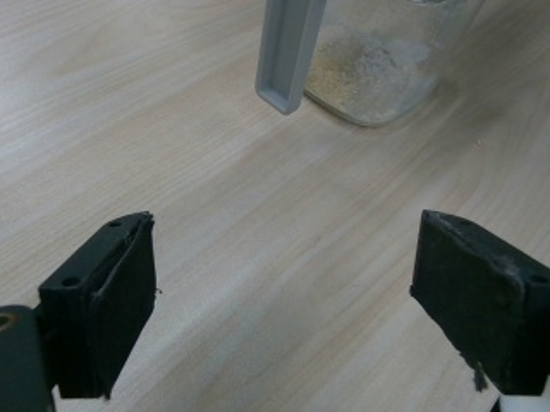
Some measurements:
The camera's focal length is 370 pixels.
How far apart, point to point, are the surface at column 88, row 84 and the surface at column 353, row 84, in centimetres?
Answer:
~14.0 centimetres
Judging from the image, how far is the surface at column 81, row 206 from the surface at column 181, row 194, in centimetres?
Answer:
Straight line: 4.2 centimetres.
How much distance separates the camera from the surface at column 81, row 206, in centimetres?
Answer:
15.5 centimetres from the camera.
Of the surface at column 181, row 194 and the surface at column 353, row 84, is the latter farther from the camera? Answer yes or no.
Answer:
yes
